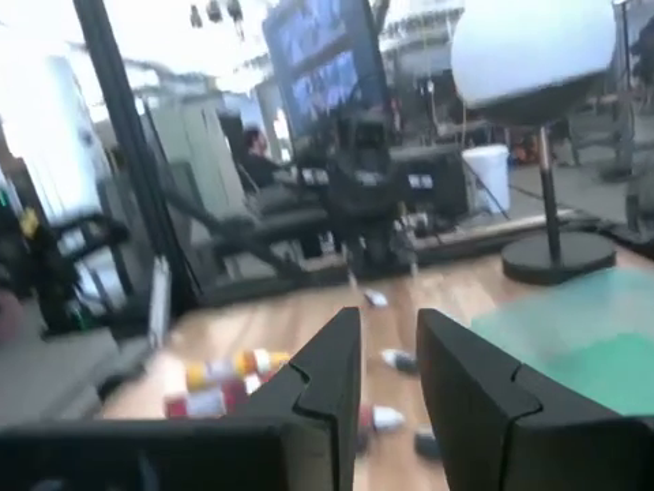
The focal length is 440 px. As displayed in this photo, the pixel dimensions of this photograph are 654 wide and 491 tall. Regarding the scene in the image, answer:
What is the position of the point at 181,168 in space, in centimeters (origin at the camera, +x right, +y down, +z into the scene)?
(-72.9, -38.8, 226.7)

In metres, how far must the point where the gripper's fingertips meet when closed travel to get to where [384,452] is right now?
0.29

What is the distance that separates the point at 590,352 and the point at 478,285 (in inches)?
8.98

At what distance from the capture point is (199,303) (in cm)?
81.4

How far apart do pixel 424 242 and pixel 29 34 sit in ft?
14.58

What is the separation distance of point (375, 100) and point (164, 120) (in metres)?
3.17

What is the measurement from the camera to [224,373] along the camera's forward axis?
1.653 ft

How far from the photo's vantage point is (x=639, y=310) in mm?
422

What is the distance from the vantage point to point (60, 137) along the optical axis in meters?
4.03

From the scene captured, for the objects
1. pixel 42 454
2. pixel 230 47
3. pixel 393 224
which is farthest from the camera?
pixel 230 47

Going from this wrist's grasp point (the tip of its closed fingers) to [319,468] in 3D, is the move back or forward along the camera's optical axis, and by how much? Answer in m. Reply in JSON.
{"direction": "back", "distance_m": 0.057}

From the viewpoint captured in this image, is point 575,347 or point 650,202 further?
point 650,202

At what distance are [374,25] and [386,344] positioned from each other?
81.9 cm

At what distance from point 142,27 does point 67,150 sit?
1318 mm

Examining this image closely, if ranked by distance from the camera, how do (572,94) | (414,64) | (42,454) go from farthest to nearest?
(414,64), (572,94), (42,454)

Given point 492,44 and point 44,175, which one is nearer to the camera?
point 492,44

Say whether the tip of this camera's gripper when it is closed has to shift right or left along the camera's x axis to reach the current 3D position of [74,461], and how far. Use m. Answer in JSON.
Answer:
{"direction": "left", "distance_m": 0.036}

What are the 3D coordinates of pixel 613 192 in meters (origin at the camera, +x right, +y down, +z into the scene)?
(2.539, -0.465, 3.784)

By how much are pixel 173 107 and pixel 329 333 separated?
13.415 ft

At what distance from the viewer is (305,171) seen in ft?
1.98

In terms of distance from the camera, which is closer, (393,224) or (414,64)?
(393,224)

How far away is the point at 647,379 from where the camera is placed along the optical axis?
362mm

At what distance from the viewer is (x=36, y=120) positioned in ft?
12.74

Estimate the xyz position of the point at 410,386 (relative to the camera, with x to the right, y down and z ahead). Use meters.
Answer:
(0.085, 0.142, 0.440)

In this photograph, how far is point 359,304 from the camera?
673 millimetres

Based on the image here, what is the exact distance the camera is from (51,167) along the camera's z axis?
12.906 ft

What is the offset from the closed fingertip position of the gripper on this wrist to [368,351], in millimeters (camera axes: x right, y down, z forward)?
(35, 107, 418)
